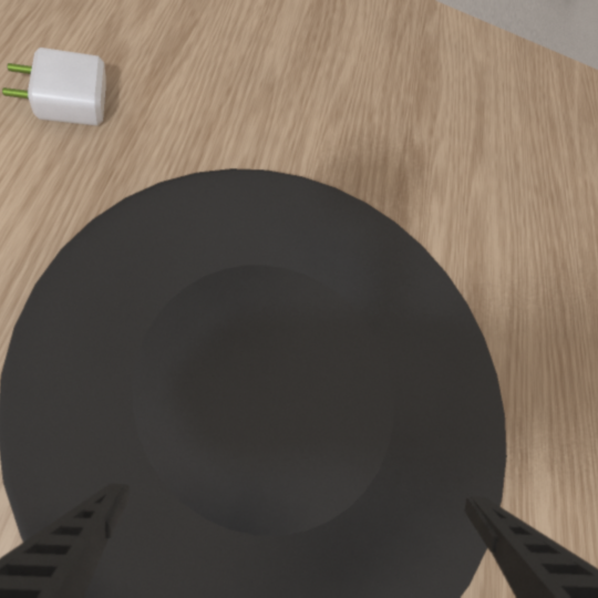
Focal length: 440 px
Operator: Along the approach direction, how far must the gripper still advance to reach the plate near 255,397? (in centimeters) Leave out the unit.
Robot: 9.5
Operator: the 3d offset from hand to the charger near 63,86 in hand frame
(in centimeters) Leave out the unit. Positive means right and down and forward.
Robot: (-12.2, -14.2, +15.3)
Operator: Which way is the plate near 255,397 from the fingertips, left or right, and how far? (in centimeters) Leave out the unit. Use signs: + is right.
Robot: -1.4
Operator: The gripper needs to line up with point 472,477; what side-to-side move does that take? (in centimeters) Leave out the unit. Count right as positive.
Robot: +9.0
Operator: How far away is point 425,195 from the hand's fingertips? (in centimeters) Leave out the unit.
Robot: 24.7
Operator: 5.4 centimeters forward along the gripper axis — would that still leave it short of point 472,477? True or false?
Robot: true
